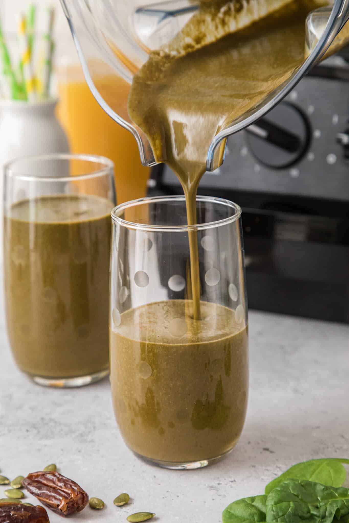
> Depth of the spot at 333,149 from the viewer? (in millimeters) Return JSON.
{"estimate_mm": 739}
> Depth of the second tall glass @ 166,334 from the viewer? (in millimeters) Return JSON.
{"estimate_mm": 573}
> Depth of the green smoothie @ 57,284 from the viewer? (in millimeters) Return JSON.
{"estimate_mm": 651}
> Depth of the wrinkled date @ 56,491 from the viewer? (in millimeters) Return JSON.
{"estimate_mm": 562}
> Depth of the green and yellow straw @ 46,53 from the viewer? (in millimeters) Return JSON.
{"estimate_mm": 874}
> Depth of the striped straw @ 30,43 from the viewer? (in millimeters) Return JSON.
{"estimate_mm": 859}
